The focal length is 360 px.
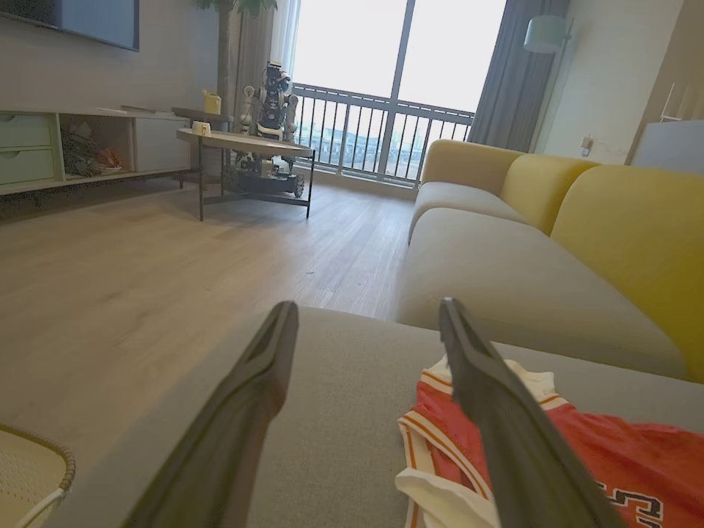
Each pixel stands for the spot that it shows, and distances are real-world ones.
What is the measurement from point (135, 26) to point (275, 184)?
1369 millimetres

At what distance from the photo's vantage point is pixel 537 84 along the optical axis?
129.16 inches

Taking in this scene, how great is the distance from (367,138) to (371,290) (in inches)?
110.33

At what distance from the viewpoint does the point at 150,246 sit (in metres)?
1.691

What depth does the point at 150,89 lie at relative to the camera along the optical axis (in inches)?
104.71

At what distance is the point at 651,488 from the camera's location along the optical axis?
0.942ft

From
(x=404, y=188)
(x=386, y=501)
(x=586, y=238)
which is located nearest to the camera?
(x=386, y=501)

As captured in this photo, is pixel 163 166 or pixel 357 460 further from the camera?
pixel 163 166

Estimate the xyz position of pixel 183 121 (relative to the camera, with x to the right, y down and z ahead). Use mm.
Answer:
(-1197, -1016, 2547)

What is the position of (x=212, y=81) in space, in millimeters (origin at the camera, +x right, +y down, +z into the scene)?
(-1278, -1677, 3254)

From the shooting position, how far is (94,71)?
7.304 feet

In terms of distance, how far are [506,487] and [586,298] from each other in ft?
2.890

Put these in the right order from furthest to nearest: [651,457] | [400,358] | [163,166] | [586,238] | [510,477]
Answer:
[163,166] > [586,238] > [400,358] > [651,457] > [510,477]

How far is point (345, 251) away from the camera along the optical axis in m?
1.968

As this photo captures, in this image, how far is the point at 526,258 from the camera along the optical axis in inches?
39.64

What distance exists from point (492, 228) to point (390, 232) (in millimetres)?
1163

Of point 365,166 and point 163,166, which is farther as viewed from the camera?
point 365,166

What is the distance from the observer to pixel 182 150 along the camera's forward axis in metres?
2.588

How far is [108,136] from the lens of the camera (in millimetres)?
2201

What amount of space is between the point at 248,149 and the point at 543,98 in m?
2.928

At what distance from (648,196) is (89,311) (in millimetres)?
1724

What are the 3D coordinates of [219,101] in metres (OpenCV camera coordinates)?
(-1.074, -1.320, 2.897)
